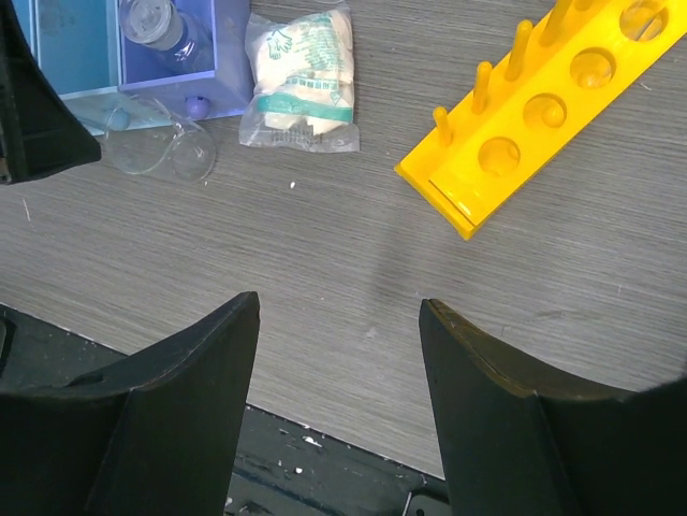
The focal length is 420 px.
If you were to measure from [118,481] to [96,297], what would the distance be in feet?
1.273

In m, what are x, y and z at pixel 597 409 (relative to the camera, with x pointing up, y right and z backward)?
(-0.017, 0.028, -0.046)

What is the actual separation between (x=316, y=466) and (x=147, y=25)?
35.0 cm

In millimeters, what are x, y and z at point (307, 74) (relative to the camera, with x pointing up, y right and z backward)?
(140, -29, -321)

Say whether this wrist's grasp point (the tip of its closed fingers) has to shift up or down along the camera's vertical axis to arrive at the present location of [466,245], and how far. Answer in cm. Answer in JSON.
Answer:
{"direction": "up", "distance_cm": 2.7}

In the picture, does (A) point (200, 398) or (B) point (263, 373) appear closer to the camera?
(A) point (200, 398)

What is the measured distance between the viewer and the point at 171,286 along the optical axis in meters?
0.376

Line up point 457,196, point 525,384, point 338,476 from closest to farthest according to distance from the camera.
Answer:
point 525,384 → point 457,196 → point 338,476

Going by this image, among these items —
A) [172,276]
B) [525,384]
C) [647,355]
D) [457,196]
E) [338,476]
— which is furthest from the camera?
[172,276]

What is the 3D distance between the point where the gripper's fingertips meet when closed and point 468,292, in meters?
0.195

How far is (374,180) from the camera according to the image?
13.13 inches

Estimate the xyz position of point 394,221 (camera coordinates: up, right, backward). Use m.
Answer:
(0.028, 0.039, -0.330)

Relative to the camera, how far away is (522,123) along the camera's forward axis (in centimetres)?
22.2

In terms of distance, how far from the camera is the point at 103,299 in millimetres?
393

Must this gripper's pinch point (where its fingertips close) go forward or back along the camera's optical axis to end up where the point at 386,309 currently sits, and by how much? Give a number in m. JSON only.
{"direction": "forward", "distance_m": 0.183}

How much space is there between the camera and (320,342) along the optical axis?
0.345 m

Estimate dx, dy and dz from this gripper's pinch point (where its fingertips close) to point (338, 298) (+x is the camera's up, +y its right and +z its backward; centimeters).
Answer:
(-1.5, -0.2, -19.2)

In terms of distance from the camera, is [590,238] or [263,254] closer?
[590,238]

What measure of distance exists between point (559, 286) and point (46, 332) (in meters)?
0.464

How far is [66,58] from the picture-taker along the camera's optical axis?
1.112 ft

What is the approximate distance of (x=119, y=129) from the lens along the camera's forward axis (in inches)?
13.83

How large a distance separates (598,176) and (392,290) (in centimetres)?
17.0

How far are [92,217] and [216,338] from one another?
0.363 m

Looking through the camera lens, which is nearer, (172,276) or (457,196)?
(457,196)

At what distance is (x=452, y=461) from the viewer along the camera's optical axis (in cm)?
10.6

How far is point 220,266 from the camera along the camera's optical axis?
0.365 metres

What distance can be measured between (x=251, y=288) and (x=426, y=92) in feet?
0.696
